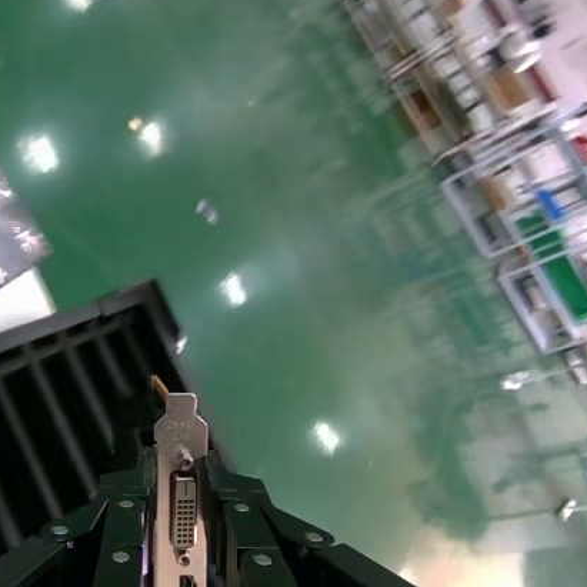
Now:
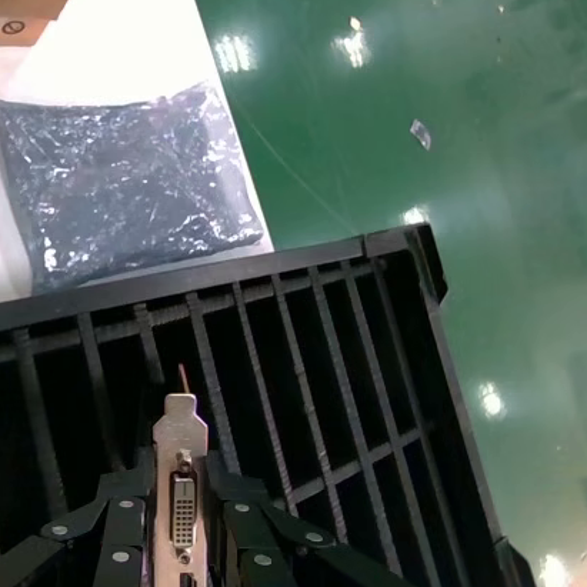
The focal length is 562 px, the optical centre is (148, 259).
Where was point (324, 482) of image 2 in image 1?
hidden
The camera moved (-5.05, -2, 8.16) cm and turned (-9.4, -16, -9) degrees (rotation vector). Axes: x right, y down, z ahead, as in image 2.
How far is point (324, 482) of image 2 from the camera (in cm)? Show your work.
Match in image 1: hidden, so can't triangulate
Depth by eye ≈ 38.8 cm
